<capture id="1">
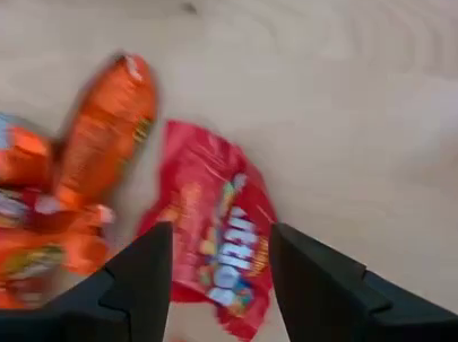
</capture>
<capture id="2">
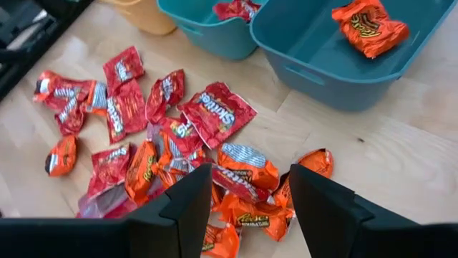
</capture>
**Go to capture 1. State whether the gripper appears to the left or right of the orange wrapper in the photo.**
Right

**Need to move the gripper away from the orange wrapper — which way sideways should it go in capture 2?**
Left

